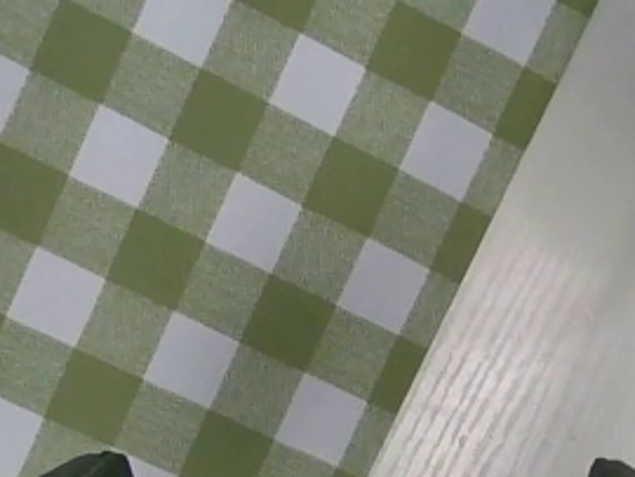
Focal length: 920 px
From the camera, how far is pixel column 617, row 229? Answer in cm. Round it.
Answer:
About 32 cm
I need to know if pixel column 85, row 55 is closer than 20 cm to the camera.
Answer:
No
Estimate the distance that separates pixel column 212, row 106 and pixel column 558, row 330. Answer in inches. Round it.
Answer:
About 5 in
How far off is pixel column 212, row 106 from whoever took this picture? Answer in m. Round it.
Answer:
About 0.31 m
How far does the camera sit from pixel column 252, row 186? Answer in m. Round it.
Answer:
About 0.31 m
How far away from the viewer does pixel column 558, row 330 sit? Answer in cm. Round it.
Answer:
About 32 cm
